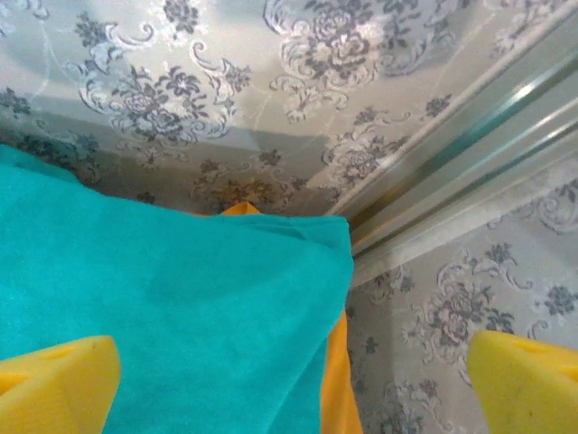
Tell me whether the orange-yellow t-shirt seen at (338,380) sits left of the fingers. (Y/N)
N
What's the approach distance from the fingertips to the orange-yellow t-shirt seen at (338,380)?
Around 2.5 inches
